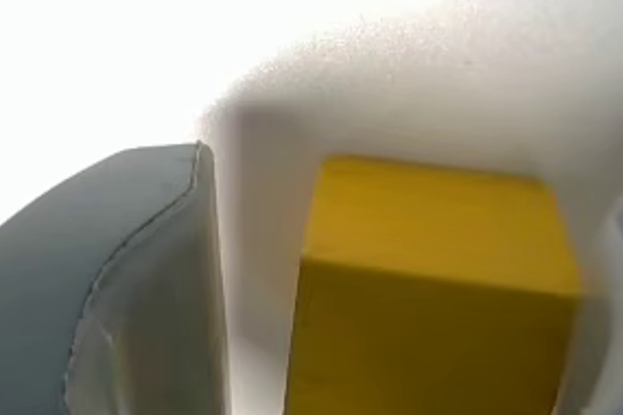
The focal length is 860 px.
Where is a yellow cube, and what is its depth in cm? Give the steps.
Location: (438, 295)
Endpoints: (295, 308), (566, 342)
Apparent span = sqrt((566 - 295)^2 + (342 - 308)^2) = 273 px
Physical span: about 3.9 cm
Distance from the camera = focal length * physical span / apparent span = 860 * 3.9 / 273 = 12.3 cm
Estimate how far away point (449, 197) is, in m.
0.144
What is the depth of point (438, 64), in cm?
14.7
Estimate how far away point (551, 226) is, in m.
0.137
